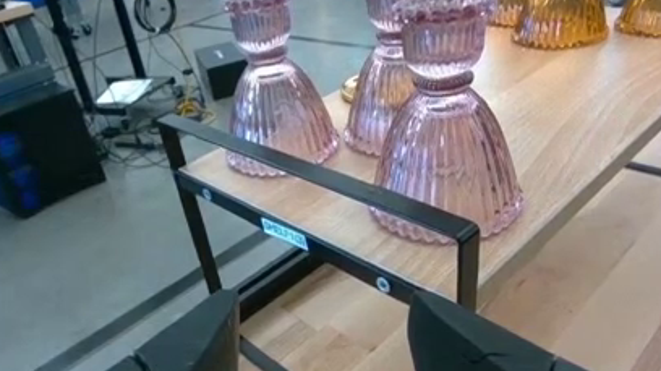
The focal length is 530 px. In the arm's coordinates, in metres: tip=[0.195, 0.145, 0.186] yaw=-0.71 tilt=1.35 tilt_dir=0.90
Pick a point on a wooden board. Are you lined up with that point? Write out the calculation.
Wooden board: pixel (571, 127)
Where the gripper would land if lowered straight down: below the image
Gap right in the image ≈ 0.143 m
Gap up in the image ≈ 0.191 m
Image right, in the arm's axes = (cos(yaw), sin(yaw)) = (cos(-0.71), sin(-0.71)) = (0.758, -0.652)
Image up, in the arm's axes = (-sin(yaw), cos(yaw)) = (0.652, 0.758)
Move = gap right × image right + gap up × image up = 0.143 × (0.758, -0.652) + 0.191 × (0.652, 0.758) = (0.233, 0.052) m
Target = tip + move = (0.195, 0.145) + (0.233, 0.052) = (0.428, 0.197) m
Distance to move = √(0.233² + 0.052²) = 0.239 m
Lined up (within 0.02 m)? 0.239 ≥ 0.02, so no
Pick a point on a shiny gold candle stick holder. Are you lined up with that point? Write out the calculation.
Shiny gold candle stick holder: pixel (562, 23)
Where the gripper would land if lowered straight down: below the image
Gap right in the image ≈ 0.196 m
Gap up in the image ≈ 0.323 m
Image right, in the arm's axes = (cos(yaw), sin(yaw)) = (cos(-0.71), sin(-0.71)) = (0.758, -0.652)
Image up, in the arm's axes = (-sin(yaw), cos(yaw)) = (0.652, 0.758)
Move = gap right × image right + gap up × image up = 0.196 × (0.758, -0.652) + 0.323 × (0.652, 0.758) = (0.359, 0.117) m
Target = tip + move = (0.195, 0.145) + (0.359, 0.117) = (0.554, 0.262) m
Distance to move = √(0.359² + 0.117²) = 0.378 m
Lined up (within 0.02 m)? 0.378 ≥ 0.02, so no
